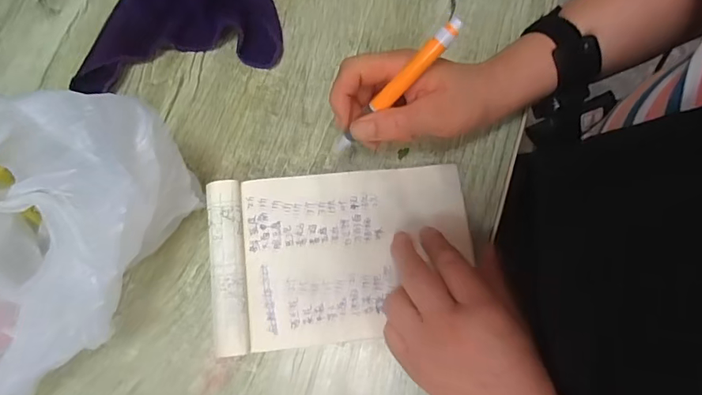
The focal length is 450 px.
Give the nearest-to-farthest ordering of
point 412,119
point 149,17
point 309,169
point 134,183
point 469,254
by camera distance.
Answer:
point 134,183
point 412,119
point 469,254
point 309,169
point 149,17

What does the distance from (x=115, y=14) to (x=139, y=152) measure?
0.22m

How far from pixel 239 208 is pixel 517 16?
0.982ft

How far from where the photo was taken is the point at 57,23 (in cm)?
42.8

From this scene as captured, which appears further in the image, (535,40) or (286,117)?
(286,117)

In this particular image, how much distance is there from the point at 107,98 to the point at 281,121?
0.15 m

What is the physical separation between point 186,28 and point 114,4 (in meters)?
0.09

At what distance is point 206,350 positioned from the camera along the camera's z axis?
34.7 centimetres

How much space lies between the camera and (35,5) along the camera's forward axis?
1.421 feet

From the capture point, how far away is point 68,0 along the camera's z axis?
0.43 m

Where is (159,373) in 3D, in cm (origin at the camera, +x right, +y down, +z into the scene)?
(-14.5, 13.3, 34.2)

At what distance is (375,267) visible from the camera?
35.2cm

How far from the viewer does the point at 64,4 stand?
433 millimetres

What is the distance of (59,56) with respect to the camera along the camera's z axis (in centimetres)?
41.5

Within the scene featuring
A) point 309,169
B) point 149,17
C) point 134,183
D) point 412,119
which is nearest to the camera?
point 134,183

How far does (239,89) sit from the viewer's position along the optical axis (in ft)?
1.32

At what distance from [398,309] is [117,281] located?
18.0 centimetres

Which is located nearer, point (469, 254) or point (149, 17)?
point (469, 254)

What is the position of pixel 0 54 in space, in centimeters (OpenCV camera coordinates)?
(-32.5, -13.3, 41.9)

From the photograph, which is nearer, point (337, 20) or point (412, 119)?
point (412, 119)

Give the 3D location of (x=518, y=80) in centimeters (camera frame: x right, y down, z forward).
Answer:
(12.3, -8.6, 33.2)

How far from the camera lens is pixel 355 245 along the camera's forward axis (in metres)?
0.35

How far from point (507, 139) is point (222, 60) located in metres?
0.26
